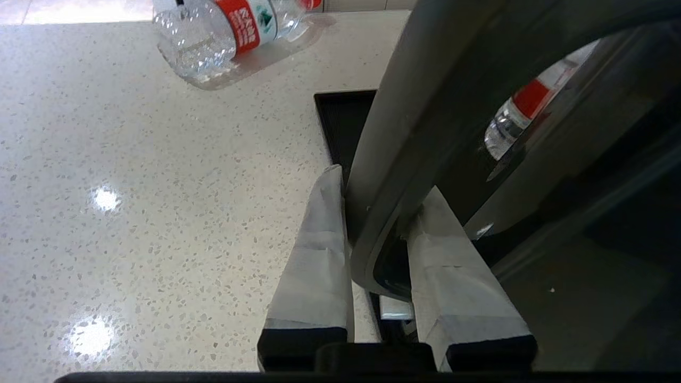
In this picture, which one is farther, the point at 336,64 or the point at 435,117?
the point at 336,64

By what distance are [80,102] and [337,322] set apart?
431 mm

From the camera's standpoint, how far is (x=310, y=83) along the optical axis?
434mm

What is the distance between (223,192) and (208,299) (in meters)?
0.102

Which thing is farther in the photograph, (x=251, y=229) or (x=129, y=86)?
(x=129, y=86)

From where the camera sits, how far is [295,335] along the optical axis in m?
0.072

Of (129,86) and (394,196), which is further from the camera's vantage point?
(129,86)

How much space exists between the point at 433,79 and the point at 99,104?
420 millimetres

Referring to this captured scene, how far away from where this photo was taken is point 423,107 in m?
0.079

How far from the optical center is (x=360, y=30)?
0.515 meters

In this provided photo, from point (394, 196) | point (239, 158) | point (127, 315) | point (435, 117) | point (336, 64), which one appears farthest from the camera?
point (336, 64)

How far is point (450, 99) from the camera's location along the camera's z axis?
2.96 inches

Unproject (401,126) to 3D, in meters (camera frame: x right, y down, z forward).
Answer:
(0.015, -0.018, 0.087)

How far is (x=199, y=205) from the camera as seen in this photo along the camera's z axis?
316 mm

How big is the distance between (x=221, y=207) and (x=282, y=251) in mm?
72

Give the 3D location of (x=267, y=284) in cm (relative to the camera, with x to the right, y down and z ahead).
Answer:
(-6.0, 7.0, 28.0)

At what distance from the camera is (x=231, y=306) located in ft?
0.876

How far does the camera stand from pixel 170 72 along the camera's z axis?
1.372ft

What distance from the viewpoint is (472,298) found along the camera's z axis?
0.265 ft

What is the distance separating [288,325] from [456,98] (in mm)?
60

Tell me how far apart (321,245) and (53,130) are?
0.388 meters

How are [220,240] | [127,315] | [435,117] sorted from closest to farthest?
1. [435,117]
2. [127,315]
3. [220,240]

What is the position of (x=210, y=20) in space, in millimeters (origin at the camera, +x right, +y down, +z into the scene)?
(-150, -200, 391)
